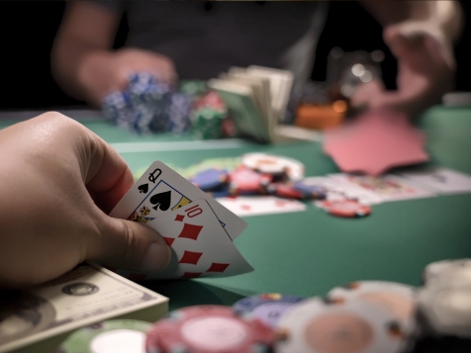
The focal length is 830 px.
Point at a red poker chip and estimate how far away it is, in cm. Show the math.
Location: (346, 208)
Opposite edges: (321, 204), (371, 211)
Apparent size = sqrt((371 - 321)^2 + (211 - 204)^2) = 50 px
Physical size: about 3.5 cm
Distance = focal length * physical size / apparent size = 830 * 3.5 / 50 = 58.1 cm
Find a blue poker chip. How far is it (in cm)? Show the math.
Location: (265, 307)
Opposite edges: (233, 309), (303, 300)
Apparent size = sqrt((303 - 233)^2 + (309 - 300)^2) = 71 px
Physical size: about 3.0 cm
Distance = focal length * physical size / apparent size = 830 * 3.0 / 71 = 35.1 cm
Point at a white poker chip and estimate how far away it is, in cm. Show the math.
Location: (383, 300)
Opposite edges: (335, 287), (416, 311)
Apparent size = sqrt((416 - 335)^2 + (311 - 287)^2) = 84 px
Physical size: about 2.9 cm
Distance = focal length * physical size / apparent size = 830 * 2.9 / 84 = 28.7 cm
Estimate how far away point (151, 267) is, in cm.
42.0
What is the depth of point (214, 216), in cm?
41.5
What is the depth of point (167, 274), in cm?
43.5
